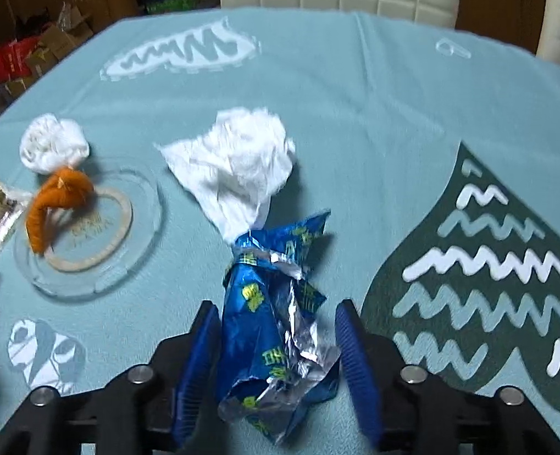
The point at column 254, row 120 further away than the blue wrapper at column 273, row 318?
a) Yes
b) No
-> a
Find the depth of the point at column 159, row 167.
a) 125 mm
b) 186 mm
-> b
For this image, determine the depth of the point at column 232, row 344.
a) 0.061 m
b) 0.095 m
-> b
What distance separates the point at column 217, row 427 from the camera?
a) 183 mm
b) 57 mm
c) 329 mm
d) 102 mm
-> d
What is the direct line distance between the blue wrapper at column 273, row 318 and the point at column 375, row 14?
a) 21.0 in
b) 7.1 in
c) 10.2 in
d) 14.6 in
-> a
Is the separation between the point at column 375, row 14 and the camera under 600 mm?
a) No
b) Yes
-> b
